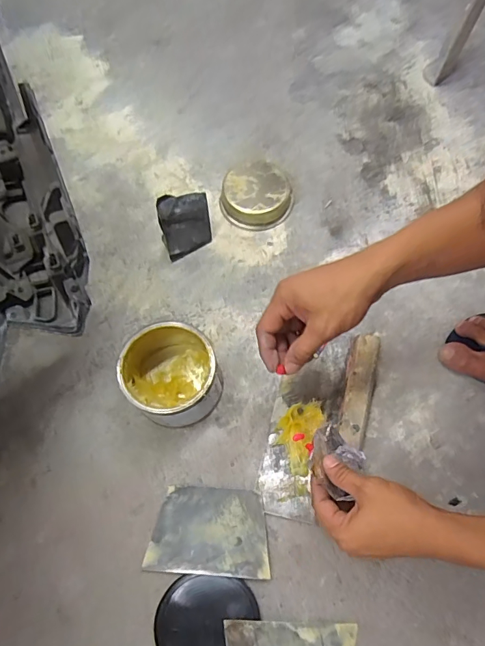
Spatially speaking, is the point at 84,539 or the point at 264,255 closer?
the point at 84,539

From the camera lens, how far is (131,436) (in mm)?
528

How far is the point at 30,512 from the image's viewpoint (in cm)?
49.0

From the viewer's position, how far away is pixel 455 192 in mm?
675

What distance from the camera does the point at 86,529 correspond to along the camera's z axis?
18.86 inches

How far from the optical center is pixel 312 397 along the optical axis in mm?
529

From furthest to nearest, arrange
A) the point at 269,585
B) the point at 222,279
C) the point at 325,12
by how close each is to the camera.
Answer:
the point at 325,12
the point at 222,279
the point at 269,585

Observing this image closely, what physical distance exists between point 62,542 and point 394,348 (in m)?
0.483

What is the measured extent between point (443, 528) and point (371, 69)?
755 millimetres

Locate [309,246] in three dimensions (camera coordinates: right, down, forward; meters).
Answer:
(0.101, -0.096, 0.645)

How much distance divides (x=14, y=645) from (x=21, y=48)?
94.1 cm

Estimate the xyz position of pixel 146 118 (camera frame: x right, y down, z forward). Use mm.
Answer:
(-148, -303, 774)

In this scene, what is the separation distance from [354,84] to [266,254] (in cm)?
35.1

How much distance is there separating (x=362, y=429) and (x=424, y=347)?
0.150 m

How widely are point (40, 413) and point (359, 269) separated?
0.434 metres

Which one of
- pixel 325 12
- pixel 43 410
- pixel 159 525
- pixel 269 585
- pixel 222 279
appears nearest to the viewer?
pixel 269 585

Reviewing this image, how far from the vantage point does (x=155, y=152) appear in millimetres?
744

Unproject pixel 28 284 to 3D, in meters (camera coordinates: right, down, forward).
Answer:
(-0.229, -0.030, 0.494)

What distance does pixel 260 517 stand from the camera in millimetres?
460

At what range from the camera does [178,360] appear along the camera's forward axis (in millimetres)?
566

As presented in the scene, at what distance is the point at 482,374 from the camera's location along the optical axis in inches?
19.69

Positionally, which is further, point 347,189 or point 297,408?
point 347,189

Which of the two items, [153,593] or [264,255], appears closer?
[153,593]
